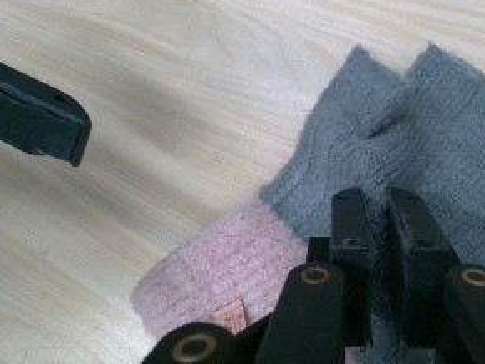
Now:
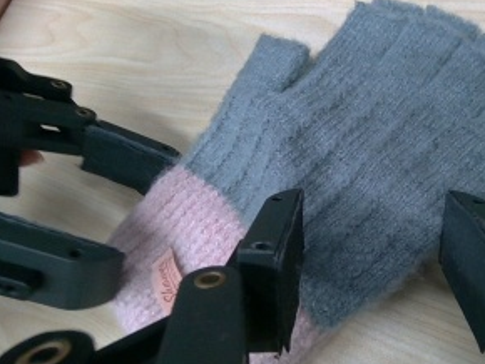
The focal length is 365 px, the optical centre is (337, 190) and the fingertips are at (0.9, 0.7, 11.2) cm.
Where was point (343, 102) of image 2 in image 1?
[413, 171]
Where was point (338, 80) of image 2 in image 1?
[409, 142]
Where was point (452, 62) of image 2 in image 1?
out of view
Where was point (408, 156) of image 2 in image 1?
[481, 243]
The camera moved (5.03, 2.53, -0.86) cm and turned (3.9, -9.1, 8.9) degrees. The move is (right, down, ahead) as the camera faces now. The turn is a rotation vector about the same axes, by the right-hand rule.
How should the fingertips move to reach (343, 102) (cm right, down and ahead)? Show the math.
Same point in image 1: (413, 171)
Lens distortion: small
Corrected for the turn = (413, 171) rotated by (-3.9, 9.1, -8.9) degrees = (473, 179)
Disparity in x = 473 - 343 = 130 px
Pixels from centre = 473 - 337 = 136 px
Depth = (focal length * move right - pixels from centre * move ahead) / disparity = (365 * 5.03 - 136 * (-0.86)) / 130 = (1835.95 - (-116.96)) / 130 = 1952.91 / 130 = 15.0 cm
Right of the camera = (x - centre x) * depth / focal length = (343 - 337) * 15.0 / 365 = 0.2 cm
Down from the camera = (y - centre y) * depth / focal length = (102 - 190) * 15.0 / 365 = -3.6 cm
Offset = (right, down, depth) - fingertips = (0.2, -3.6, 15.0) - (0.9, 0.7, 11.2) = (-0.7, -4.3, 3.8) cm
If I closed now, would that point be between the fingertips? no
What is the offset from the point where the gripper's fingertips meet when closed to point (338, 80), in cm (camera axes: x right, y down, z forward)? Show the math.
Same point in image 1: (409, 142)
Lens distortion: small
Corrected for the turn = (409, 142) rotated by (-3.9, 9.1, -8.9) degrees = (464, 150)
Disparity in x = 464 - 338 = 126 px
Pixels from centre = 464 - 337 = 127 px
Depth = (focal length * move right - pixels from centre * move ahead) / disparity = (365 * 5.03 - 127 * (-0.86)) / 126 = (1835.95 - (-109.22)) / 126 = 1945.17 / 126 = 15.4 cm
Right of the camera = (x - centre x) * depth / focal length = (338 - 337) * 15.4 / 365 = 0.0 cm
Down from the camera = (y - centre y) * depth / focal length = (80 - 190) * 15.4 / 365 = -4.6 cm
Offset = (right, down, depth) - fingertips = (0.0, -4.6, 15.4) - (0.9, 0.7, 11.2) = (-0.9, -5.3, 4.2) cm
If I closed now, would that point be between the fingertips? no
